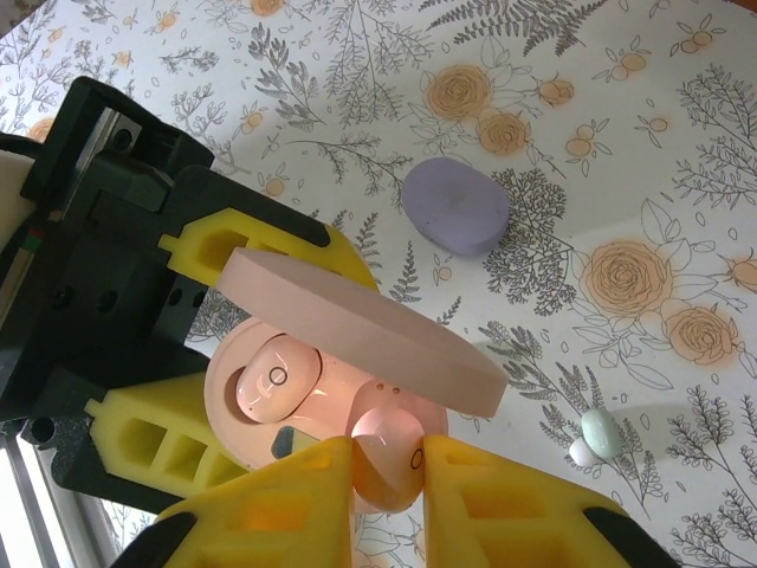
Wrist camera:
Input: What's the length of the vector from the loose mint earbud at column 602, row 434 to the lavender oval case at column 455, row 207?
(A) 4.9 in
(B) 2.6 in
Output: A
Input: How much is the width of the lavender oval case at column 455, row 207?
(A) 2.4 in
(B) 3.9 in
Output: A
Input: Find which of the lavender oval case at column 455, row 207 and the loose mint earbud at column 602, row 434 lies farther from the camera.
(A) the lavender oval case
(B) the loose mint earbud
Output: A
